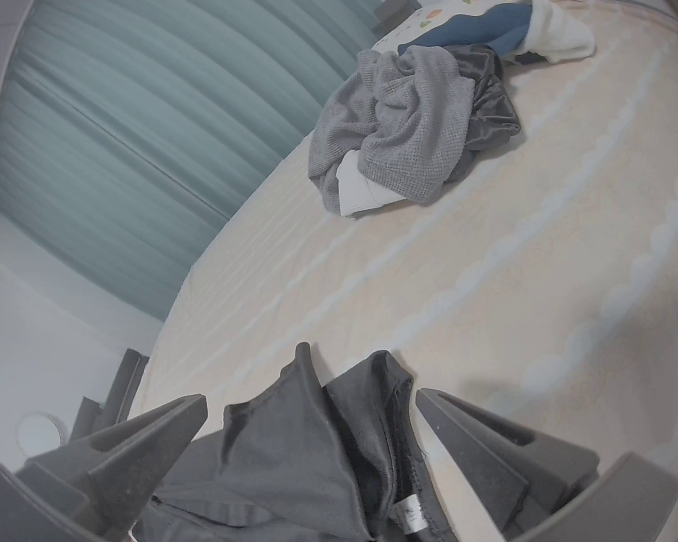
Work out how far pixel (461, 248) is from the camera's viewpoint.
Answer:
Roughly 16.7 centimeters.
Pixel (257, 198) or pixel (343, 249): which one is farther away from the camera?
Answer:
Pixel (257, 198).
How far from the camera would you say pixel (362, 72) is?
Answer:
Roughly 22.6 centimeters.
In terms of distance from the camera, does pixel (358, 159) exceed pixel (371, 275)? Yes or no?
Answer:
Yes.
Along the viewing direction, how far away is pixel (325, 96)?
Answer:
Roughly 117.0 centimeters.
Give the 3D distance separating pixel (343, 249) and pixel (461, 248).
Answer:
Roughly 13.5 centimeters.
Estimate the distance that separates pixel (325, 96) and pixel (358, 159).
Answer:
Roughly 128.1 centimeters.
